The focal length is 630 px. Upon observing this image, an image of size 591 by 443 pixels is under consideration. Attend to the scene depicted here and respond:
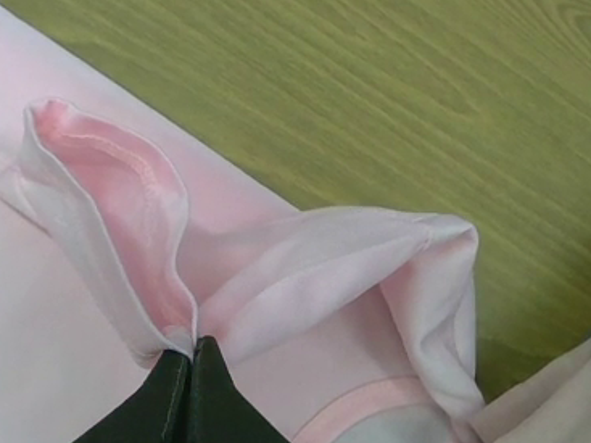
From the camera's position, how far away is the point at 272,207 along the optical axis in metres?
0.31

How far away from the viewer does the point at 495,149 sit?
0.33m

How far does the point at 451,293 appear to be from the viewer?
0.25m

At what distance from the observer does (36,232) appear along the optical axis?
294mm

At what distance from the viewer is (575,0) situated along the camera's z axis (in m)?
0.35

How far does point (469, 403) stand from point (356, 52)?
0.589 feet

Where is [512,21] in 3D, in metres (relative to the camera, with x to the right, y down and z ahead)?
(0.111, -0.102, 0.348)

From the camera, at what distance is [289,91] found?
0.33m

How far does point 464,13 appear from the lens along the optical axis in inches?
13.63

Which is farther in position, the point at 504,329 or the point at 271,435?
the point at 504,329

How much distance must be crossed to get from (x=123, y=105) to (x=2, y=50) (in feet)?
0.23

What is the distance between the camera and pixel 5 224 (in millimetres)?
292

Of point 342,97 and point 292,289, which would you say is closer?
point 292,289

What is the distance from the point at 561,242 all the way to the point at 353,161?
107 mm

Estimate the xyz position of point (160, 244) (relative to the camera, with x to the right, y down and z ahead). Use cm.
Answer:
(-4.0, 0.7, 18.3)

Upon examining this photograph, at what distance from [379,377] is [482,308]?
6.0cm

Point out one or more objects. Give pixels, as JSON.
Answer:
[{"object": "pink folds", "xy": [184, 248]}]

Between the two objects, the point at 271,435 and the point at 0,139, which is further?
the point at 0,139
